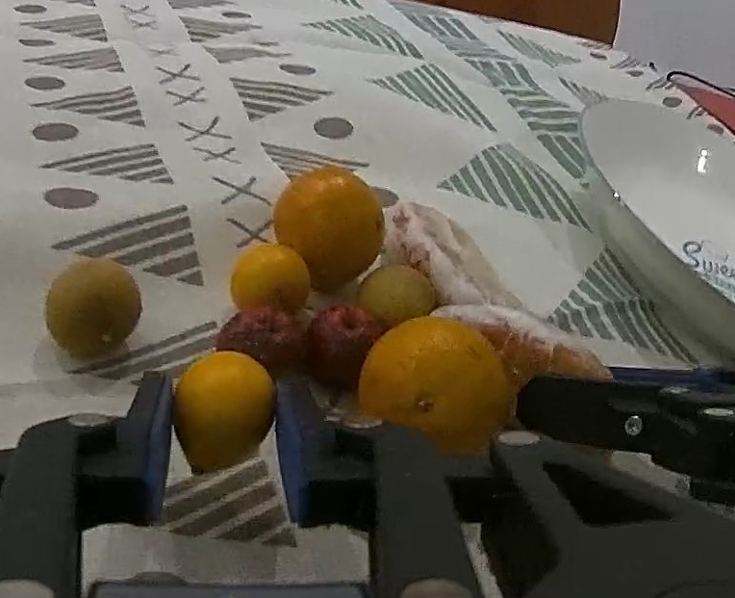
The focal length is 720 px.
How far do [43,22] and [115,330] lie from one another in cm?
23.6

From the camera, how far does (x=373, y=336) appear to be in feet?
0.70

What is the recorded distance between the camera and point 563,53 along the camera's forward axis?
55.5 cm

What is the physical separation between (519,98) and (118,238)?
287mm

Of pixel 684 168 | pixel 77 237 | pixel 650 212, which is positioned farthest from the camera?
pixel 684 168

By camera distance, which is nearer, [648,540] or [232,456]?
[648,540]

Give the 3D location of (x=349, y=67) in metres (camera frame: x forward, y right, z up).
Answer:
(0.382, -0.008, 0.127)

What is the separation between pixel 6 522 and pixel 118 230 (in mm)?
168

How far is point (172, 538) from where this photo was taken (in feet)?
0.53

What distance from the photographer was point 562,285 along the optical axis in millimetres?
294

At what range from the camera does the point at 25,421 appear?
169 mm

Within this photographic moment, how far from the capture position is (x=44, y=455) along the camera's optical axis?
0.283ft

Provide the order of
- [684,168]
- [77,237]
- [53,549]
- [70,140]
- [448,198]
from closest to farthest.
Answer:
[53,549] → [77,237] → [70,140] → [448,198] → [684,168]

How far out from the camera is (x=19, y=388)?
0.575ft

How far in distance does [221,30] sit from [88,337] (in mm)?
255

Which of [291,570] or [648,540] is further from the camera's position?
[291,570]

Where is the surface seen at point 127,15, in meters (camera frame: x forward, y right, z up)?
(0.366, -0.133, 0.160)

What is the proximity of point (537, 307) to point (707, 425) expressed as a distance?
0.14 m

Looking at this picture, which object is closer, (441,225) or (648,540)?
(648,540)

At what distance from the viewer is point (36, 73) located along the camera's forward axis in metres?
0.29

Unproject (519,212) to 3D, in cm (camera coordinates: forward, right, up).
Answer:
(32.5, 7.1, 3.8)

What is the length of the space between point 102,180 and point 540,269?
0.590 ft

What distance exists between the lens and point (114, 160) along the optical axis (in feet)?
0.84
